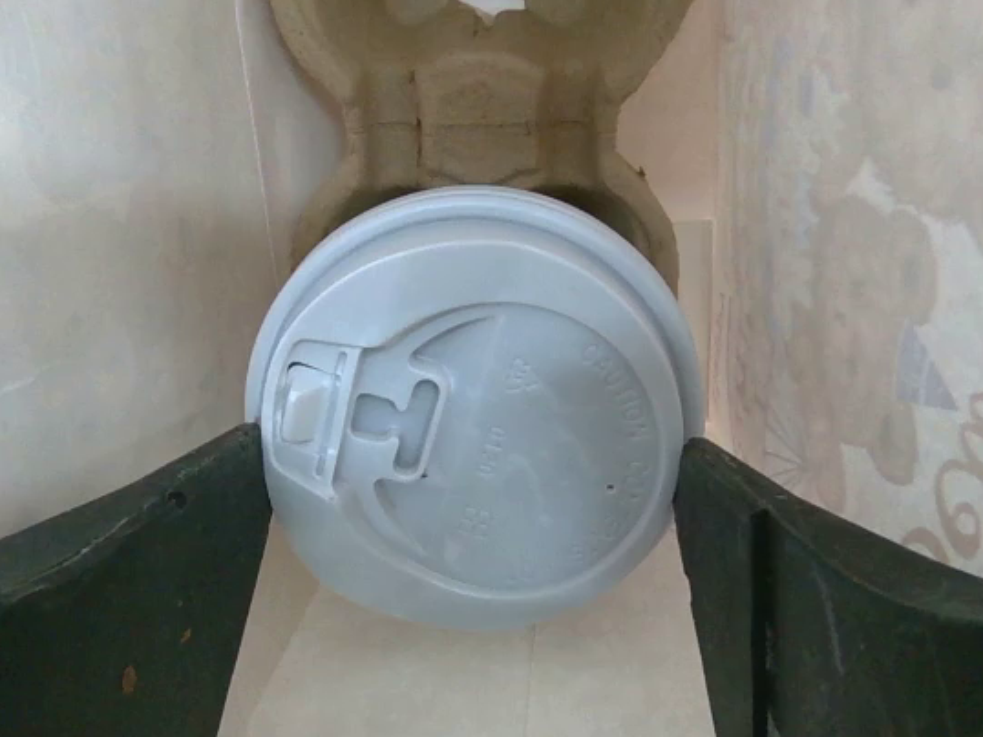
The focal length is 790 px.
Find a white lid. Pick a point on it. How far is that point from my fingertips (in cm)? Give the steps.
Where the fingertips would meet: at (470, 449), depth ~ 14.9 cm
White lid: at (474, 390), depth ~ 13.8 cm
Ahead = object depth - fingertip depth = 13.8 - 14.9 = -1.1 cm
Right of the fingertips ~ 0.1 cm
Down from the fingertips ~ -1.2 cm
Straight-line distance = sqrt(ahead**2 + right**2 + down**2) = sqrt((-1.1)**2 + 0.1**2 + (-1.2)**2) = 1.6 cm
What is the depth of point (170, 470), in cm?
11.9
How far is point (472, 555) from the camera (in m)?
0.146
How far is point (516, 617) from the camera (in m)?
0.150
